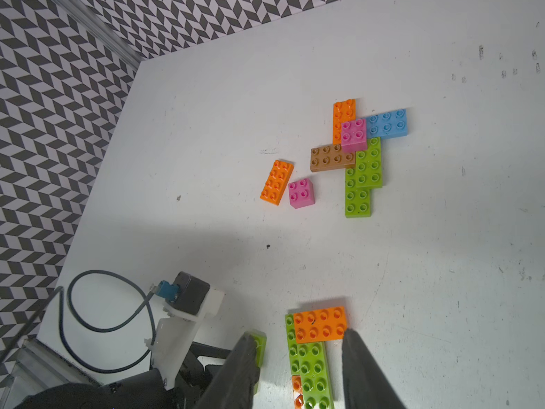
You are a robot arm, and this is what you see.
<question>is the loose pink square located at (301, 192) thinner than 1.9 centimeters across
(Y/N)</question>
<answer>N</answer>
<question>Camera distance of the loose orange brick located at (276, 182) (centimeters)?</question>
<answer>Around 34.5 centimeters</answer>
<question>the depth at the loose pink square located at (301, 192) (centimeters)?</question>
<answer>Around 31.2 centimeters</answer>
